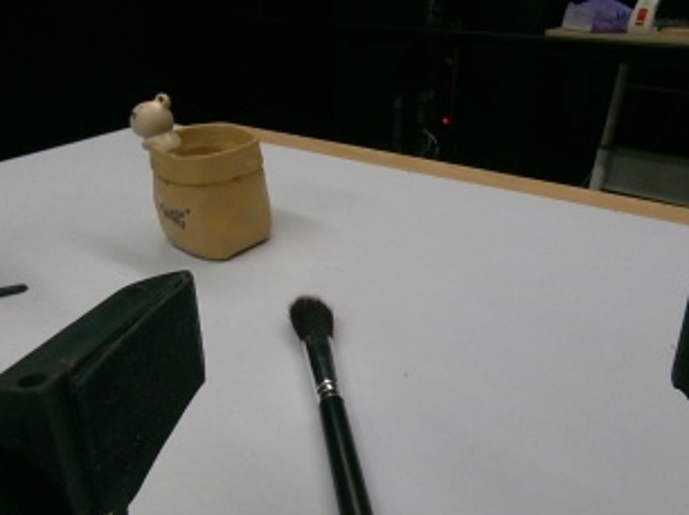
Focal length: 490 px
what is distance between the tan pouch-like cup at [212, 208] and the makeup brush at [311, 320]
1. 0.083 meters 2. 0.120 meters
2.
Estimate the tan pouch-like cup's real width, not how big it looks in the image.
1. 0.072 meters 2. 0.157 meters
1.
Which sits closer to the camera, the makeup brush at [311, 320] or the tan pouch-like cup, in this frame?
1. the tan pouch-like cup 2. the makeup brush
2.
